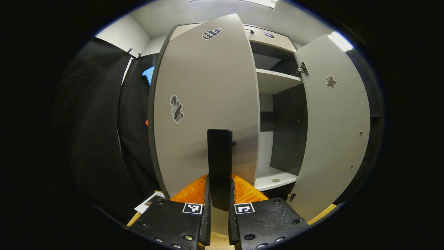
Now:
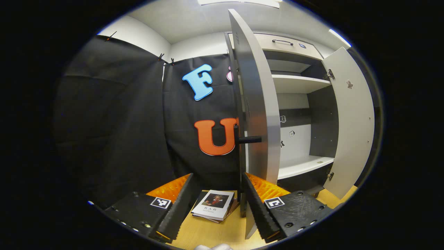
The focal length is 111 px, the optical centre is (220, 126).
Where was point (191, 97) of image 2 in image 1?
[147, 93]
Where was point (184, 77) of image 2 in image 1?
[143, 73]
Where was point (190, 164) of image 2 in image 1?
[141, 163]
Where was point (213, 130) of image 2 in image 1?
hidden
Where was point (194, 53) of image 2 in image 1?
hidden
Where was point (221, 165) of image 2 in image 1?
hidden
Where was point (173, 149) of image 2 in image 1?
[126, 146]
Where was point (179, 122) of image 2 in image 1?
[132, 119]
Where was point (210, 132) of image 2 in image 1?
hidden
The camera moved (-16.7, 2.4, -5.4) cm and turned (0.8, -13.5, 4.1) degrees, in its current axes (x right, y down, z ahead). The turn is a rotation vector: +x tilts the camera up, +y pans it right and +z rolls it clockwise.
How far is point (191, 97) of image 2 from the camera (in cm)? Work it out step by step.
Match in image 1: (147, 93)
Lens distortion: too large to triangulate
Estimated depth: about 79.6 cm
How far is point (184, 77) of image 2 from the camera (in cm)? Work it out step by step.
Match in image 1: (143, 73)
Lens distortion: too large to triangulate
Estimated depth: about 79.0 cm
